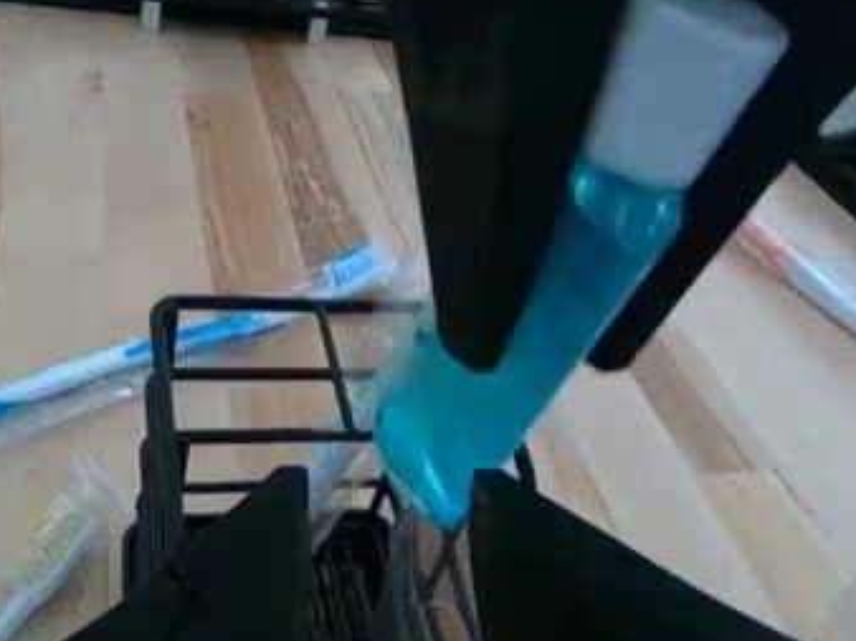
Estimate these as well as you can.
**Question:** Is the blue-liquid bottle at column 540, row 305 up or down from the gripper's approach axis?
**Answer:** up

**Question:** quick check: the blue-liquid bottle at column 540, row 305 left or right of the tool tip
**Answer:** right

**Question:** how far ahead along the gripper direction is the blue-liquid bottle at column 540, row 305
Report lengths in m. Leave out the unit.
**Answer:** 0.016

